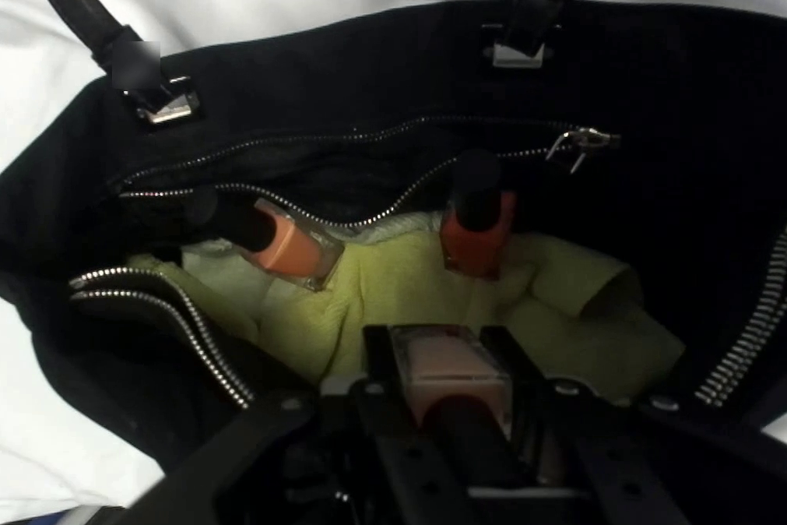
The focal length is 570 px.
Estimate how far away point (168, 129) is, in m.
0.226
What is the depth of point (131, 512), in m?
0.089
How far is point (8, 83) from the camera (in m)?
0.300
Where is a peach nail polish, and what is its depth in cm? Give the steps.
Pixel: (284, 244)
Endpoints: (248, 259), (274, 205)
Apparent size = √((274 - 248)² + (259 - 205)²) = 60 px
True size ≈ 2.6 cm
Depth = focal length · true size / apparent size = 570 · 2.6 / 60 = 24.7 cm
